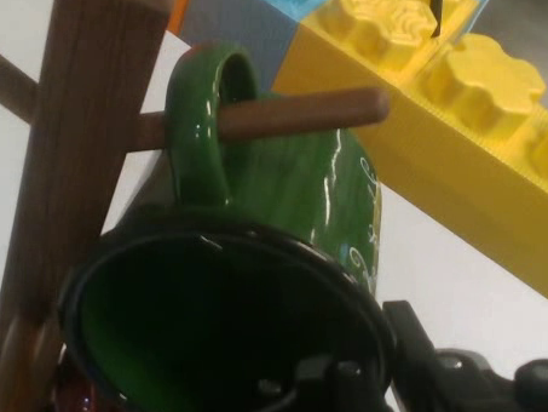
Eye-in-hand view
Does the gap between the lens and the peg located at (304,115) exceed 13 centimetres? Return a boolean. true
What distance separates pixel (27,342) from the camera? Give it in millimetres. Roughly 196 millimetres.
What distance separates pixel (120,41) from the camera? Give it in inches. I'd estimate 5 inches.
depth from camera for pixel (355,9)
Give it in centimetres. Maybe 86 centimetres.
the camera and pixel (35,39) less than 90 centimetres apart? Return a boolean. true
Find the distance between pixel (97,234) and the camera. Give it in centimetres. 19 centimetres from the camera.
